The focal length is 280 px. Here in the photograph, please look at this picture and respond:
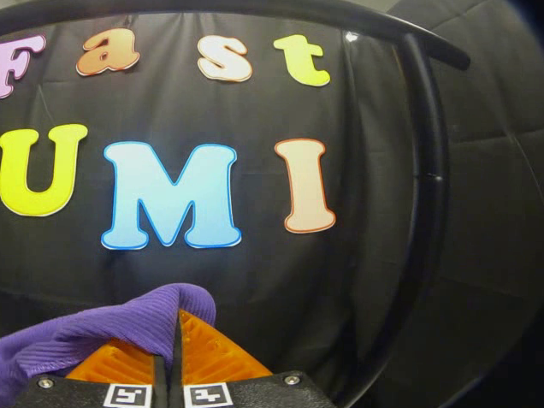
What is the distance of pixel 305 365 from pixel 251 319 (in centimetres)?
36.0

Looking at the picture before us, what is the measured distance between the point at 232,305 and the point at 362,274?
0.408 meters

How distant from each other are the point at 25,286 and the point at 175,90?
0.763 meters

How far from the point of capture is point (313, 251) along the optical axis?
765 mm

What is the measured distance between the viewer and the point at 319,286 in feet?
2.601

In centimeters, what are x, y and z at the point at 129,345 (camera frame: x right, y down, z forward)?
(-5.5, 7.3, 9.4)

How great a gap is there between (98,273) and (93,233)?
0.115m

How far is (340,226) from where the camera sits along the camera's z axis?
82.3cm

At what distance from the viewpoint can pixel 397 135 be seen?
76.2 centimetres

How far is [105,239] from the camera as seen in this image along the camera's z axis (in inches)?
22.00

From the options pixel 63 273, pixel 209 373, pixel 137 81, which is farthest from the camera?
pixel 137 81

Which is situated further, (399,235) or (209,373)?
(399,235)

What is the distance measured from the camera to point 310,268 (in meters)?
0.761

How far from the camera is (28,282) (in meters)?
0.459

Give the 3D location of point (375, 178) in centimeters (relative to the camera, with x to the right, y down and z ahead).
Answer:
(33.2, -8.1, 82.5)

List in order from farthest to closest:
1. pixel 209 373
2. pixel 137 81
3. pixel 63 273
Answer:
pixel 137 81, pixel 63 273, pixel 209 373

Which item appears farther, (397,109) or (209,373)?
(397,109)

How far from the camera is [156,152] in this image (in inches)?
25.36

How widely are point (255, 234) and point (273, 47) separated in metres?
0.732

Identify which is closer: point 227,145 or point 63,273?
point 63,273

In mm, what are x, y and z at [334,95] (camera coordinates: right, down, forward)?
(247, -407, 879)

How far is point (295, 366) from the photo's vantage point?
78.9cm

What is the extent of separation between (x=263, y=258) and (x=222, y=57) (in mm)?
711
